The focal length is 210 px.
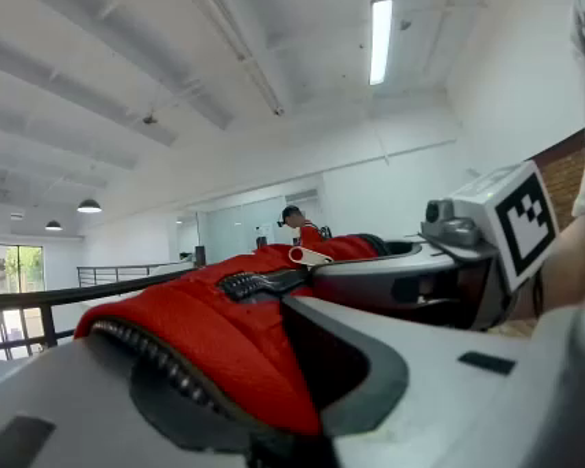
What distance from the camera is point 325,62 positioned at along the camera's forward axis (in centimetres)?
237.2

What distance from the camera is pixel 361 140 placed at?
125.91 inches

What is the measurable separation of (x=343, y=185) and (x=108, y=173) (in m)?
5.50

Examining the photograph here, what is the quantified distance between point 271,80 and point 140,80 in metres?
2.01

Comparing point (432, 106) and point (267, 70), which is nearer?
point (267, 70)

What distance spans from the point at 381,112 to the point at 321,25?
1833 millimetres

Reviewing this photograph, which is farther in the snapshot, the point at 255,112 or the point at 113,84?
the point at 255,112

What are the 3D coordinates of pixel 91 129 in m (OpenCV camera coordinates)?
(-3.777, -1.839, 2.448)

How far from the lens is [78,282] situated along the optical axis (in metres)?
4.51

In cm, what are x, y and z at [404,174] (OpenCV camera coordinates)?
(184.0, -89.5, 311.8)

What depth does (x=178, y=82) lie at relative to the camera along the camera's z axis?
2227 millimetres

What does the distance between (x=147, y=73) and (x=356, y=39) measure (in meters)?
2.86

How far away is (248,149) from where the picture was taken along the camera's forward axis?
3.56m

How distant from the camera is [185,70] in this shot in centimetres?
208.0

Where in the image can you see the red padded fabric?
[218,344]

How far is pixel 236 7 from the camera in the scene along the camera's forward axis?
121.7 cm

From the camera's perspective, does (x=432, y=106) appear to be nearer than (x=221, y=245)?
Yes

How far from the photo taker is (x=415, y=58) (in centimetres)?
221.0
